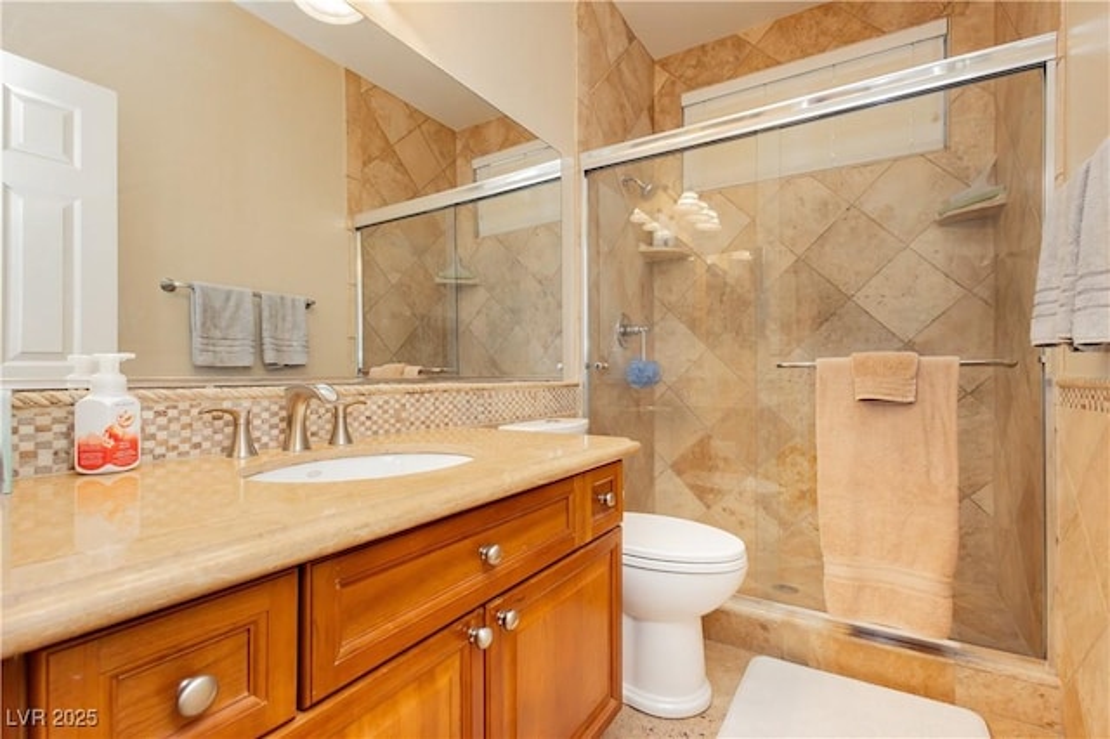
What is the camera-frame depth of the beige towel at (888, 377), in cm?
160.6
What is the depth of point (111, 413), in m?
0.776
